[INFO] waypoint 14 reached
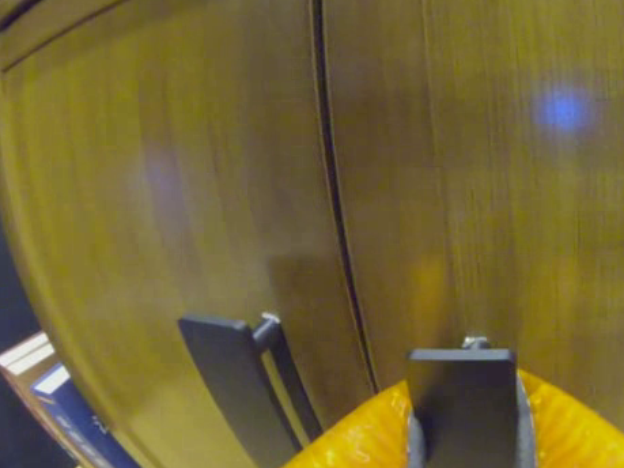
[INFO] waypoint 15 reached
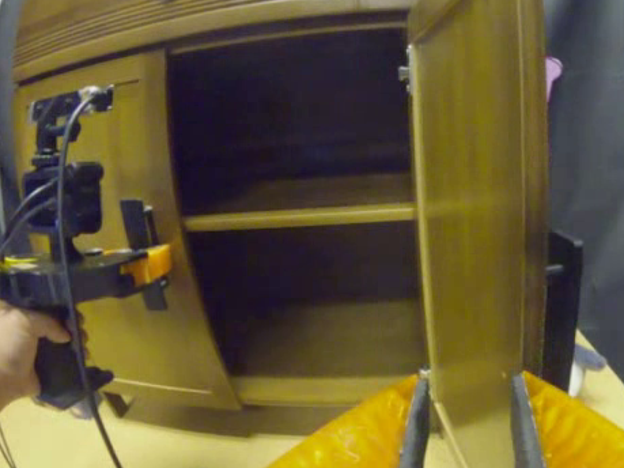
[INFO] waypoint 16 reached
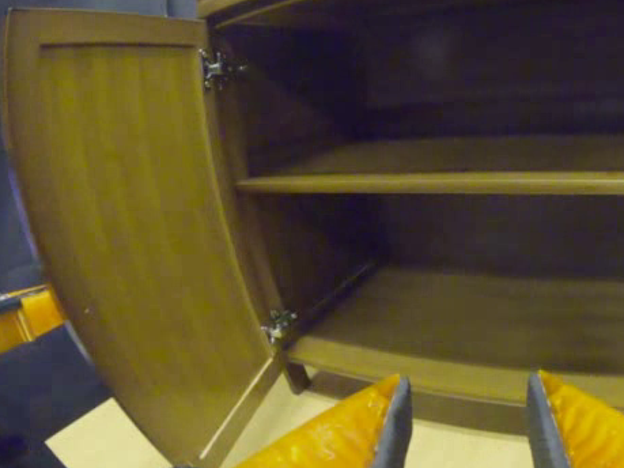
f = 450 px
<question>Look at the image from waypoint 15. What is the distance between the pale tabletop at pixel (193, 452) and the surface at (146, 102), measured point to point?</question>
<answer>22.2 inches</answer>
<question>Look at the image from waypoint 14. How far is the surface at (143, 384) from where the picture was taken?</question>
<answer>9.9 inches</answer>
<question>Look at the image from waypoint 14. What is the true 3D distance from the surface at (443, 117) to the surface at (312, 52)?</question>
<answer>1.9 inches</answer>
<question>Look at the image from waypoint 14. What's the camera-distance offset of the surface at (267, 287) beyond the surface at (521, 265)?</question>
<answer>1.6 inches</answer>
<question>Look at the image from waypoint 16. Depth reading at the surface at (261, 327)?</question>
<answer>22.9 inches</answer>
